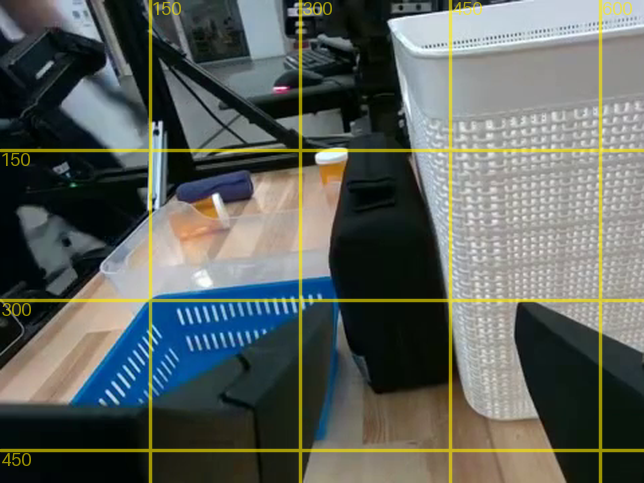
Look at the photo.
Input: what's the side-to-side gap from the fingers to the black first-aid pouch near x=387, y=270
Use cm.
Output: 1.0 cm left.
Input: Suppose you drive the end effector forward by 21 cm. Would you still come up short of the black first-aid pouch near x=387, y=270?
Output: No.
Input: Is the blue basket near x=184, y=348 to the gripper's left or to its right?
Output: Left.
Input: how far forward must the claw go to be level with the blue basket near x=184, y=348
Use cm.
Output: 20.2 cm.
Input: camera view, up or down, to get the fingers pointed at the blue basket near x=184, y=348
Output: Down.
